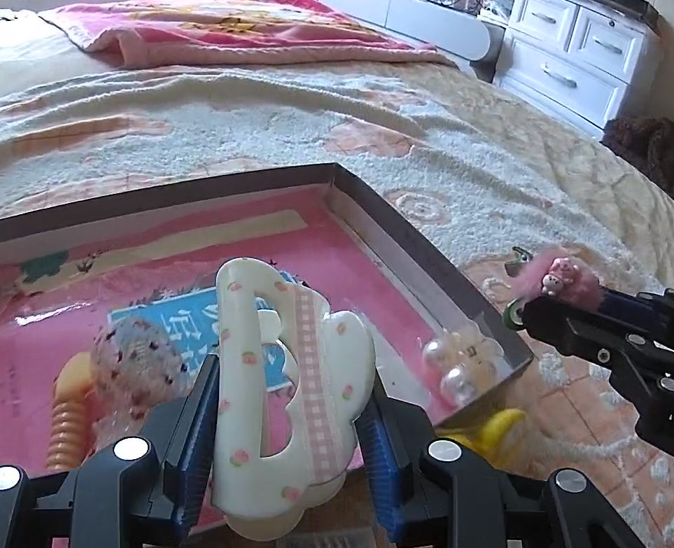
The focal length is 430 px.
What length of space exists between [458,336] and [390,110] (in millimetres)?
387

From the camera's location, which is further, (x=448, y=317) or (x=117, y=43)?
(x=117, y=43)

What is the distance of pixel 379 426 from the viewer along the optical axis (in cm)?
9.0

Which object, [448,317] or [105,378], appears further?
[448,317]

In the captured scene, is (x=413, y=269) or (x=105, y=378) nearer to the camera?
(x=105, y=378)

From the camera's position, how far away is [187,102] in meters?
0.49

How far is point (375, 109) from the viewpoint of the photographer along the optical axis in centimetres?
53.3

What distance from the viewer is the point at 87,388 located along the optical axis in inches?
6.84

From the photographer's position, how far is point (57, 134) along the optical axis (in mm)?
376

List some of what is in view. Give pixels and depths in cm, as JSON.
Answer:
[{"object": "orange coil", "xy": [66, 428], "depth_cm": 15.9}]

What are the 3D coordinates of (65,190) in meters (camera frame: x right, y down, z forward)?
(-0.236, -0.074, 0.319)

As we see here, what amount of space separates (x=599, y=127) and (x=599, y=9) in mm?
425

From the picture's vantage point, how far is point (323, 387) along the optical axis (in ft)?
0.33

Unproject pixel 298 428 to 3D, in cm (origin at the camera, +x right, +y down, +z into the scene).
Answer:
(-0.8, 3.5, 9.3)

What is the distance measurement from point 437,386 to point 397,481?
177 mm

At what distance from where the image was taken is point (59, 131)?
37.7 cm

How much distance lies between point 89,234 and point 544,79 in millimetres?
1595

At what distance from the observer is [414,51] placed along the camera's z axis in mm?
881
